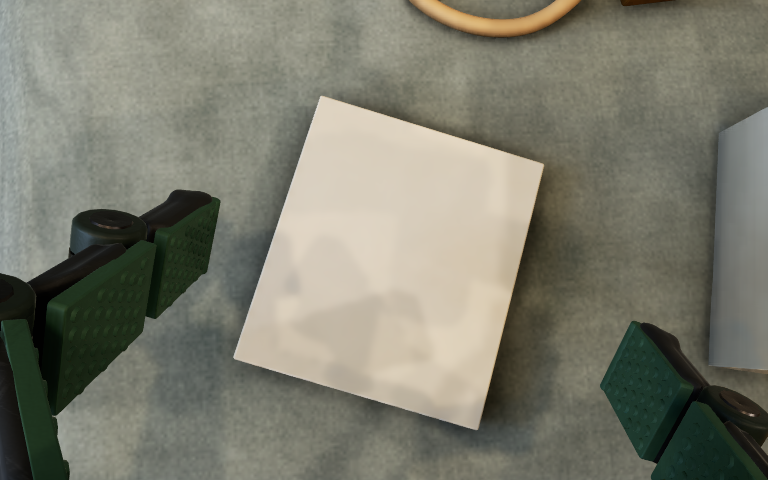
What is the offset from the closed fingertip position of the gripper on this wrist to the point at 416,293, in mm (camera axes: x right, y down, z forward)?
(4, 3, 63)

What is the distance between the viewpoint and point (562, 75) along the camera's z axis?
0.268 metres

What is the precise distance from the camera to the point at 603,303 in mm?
252

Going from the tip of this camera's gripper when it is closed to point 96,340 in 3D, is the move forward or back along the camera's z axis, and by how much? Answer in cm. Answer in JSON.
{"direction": "back", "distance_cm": 5.4}

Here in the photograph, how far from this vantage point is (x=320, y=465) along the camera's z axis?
238 millimetres

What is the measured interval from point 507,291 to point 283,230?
9.4 cm

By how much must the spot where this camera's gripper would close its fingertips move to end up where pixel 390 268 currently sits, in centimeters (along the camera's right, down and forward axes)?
(-0.7, -0.7, 6.4)

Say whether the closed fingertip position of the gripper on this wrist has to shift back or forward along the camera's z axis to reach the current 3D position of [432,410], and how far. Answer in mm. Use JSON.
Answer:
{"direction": "forward", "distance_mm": 56}

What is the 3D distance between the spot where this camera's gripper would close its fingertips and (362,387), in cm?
7.0

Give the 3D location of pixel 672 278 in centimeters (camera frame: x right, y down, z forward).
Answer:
(12.8, 1.7, 25.6)

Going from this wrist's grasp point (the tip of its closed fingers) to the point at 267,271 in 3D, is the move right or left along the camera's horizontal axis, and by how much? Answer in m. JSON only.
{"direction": "left", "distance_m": 0.056}

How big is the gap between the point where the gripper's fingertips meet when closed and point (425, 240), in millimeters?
70

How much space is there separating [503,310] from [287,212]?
9.6cm

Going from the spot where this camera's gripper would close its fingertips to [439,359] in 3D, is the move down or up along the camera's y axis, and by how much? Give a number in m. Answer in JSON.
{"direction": "down", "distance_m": 0.029}

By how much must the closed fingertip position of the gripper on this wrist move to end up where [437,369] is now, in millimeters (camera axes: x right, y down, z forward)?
(12, 33, 59)

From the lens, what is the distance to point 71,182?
0.818 ft

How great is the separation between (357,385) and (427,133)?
0.353 ft

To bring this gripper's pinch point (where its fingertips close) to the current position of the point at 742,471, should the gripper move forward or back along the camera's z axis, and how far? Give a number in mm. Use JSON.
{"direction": "back", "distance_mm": 55}

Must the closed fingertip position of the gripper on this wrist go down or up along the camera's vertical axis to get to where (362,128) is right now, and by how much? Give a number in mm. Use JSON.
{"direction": "up", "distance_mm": 65}

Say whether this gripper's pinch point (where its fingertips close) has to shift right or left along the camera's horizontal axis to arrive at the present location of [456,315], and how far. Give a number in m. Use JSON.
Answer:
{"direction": "right", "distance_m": 0.020}
